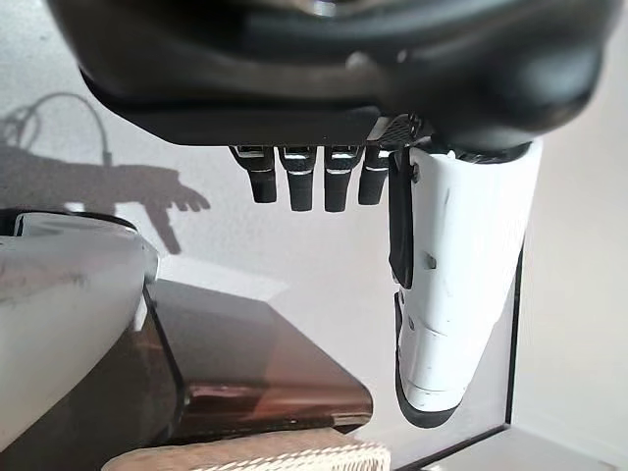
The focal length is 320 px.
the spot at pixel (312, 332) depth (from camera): 86.7 centimeters
